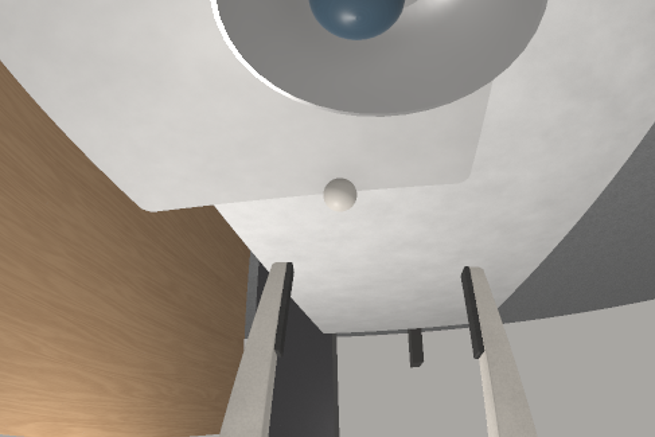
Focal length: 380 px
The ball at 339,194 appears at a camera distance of 0.399 m.
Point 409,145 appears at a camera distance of 0.373 m.
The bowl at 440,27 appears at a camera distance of 0.231 m.
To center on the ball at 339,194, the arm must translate left.
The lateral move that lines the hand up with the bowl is 0.046 m right.
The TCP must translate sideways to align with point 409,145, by 0.040 m right.
